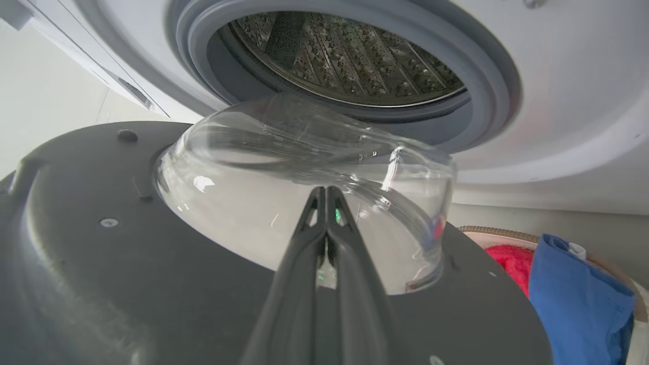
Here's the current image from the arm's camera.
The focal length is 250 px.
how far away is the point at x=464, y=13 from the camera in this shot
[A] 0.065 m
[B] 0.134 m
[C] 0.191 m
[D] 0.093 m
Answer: B
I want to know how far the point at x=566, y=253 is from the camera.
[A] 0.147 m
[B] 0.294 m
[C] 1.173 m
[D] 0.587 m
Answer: B
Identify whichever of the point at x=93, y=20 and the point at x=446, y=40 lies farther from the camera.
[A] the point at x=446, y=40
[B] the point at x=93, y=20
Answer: B
